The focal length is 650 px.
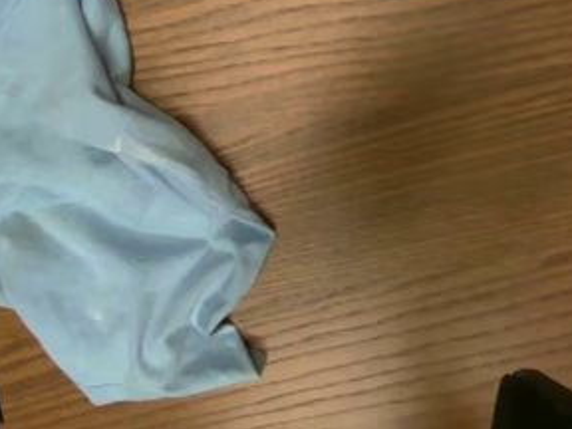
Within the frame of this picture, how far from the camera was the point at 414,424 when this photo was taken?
377 mm

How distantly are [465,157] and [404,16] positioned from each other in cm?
7.7

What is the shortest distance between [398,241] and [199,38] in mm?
147

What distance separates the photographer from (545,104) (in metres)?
0.316

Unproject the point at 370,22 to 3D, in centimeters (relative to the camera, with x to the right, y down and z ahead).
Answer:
(4.1, -9.4, 31.1)

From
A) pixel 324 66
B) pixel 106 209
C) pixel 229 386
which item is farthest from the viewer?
pixel 229 386

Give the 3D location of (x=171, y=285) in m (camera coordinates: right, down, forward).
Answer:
(-0.063, 0.038, 0.355)

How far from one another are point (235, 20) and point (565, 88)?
163 millimetres

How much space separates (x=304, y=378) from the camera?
37.5 centimetres

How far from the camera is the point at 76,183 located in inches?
13.63

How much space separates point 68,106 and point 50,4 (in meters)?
0.053

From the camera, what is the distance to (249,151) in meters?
0.337

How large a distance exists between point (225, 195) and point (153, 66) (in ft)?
0.252

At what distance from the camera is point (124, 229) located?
349 mm

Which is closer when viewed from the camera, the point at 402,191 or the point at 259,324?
the point at 402,191

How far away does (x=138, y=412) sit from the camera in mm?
394

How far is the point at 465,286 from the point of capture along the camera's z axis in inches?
13.71

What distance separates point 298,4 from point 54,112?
14.2 cm

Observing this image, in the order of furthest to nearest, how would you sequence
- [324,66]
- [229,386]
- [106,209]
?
[229,386], [106,209], [324,66]

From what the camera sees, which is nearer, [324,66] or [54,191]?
[324,66]

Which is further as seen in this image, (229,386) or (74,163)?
(229,386)

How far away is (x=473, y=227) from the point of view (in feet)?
1.109

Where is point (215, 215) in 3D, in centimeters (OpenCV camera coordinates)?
(-3.7, 0.0, 33.9)
